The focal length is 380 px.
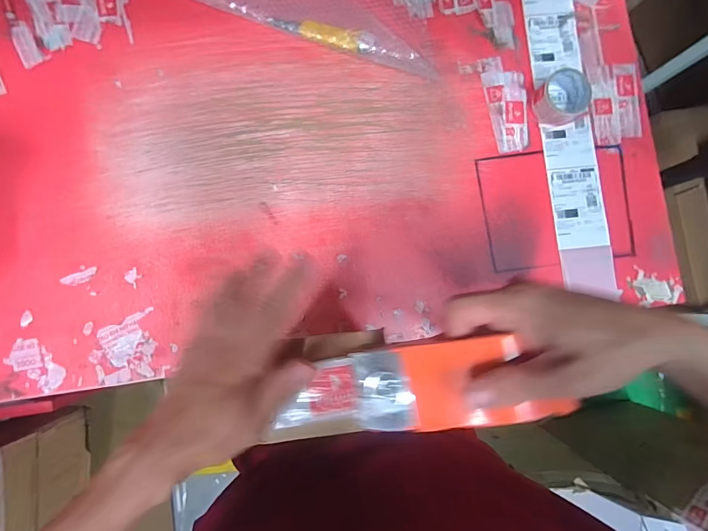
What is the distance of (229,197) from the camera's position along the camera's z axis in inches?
26.16

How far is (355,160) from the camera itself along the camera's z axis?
68.4cm

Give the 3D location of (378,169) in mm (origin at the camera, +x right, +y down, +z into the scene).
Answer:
(46, -176, 686)

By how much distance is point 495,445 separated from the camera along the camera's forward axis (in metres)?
1.167

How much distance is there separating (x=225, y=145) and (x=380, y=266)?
0.351 metres

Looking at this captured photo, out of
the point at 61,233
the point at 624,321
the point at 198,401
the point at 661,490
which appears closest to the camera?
the point at 624,321

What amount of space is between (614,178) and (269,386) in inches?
29.90

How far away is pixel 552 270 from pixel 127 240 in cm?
76.2

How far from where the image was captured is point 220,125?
67.3 centimetres

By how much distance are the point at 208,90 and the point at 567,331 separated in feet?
2.274

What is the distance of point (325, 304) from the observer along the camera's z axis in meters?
0.660

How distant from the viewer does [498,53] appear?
28.56 inches

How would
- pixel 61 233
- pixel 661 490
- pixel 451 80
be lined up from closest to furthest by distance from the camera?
pixel 61 233 → pixel 451 80 → pixel 661 490

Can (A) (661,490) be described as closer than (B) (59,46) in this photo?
No

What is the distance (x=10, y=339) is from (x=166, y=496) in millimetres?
572

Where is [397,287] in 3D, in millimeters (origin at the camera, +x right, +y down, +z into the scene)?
(77, 39, 672)

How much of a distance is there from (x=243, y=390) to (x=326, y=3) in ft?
2.324

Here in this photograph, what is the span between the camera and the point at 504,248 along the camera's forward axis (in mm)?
695

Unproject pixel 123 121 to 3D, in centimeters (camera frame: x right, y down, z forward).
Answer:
(-40.2, -25.2, 65.7)

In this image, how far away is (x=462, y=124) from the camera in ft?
2.333

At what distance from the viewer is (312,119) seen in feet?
2.250

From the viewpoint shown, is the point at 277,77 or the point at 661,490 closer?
the point at 277,77
